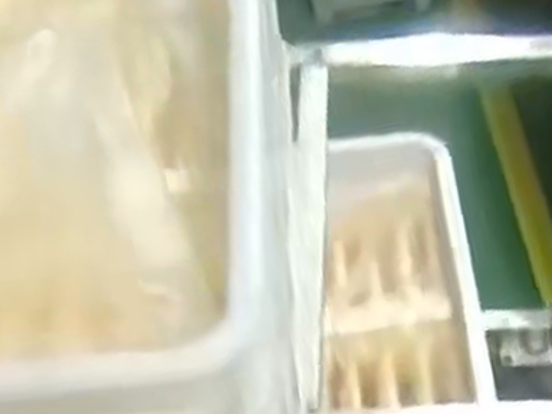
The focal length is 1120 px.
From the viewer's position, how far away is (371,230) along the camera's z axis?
47.41 inches

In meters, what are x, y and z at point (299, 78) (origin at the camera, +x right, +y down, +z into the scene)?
(0.022, -0.114, 1.010)

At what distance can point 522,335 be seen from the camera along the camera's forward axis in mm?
1421

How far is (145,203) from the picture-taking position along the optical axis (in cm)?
60.7

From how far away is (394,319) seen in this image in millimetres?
1104

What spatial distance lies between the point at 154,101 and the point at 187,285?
185 mm

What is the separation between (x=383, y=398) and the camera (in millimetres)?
1099

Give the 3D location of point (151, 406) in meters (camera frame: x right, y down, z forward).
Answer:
(-0.057, 0.093, 0.527)

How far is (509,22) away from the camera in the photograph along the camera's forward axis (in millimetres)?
1964

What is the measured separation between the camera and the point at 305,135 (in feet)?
3.232

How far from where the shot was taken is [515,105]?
5.511 feet

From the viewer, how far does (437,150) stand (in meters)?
1.174

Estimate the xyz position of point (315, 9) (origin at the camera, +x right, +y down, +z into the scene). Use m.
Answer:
(0.068, -0.326, 1.877)

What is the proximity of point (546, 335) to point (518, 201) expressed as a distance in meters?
0.300
